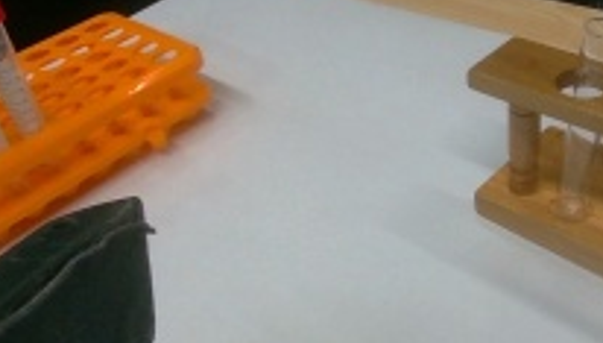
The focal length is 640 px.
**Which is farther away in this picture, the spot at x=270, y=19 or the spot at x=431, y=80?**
The spot at x=270, y=19 is the more distant one.

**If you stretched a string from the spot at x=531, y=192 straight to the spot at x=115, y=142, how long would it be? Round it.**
About 10 inches, straight-line.

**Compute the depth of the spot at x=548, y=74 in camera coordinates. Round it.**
10 inches or so.

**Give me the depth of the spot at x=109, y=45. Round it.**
Maybe 18 inches.

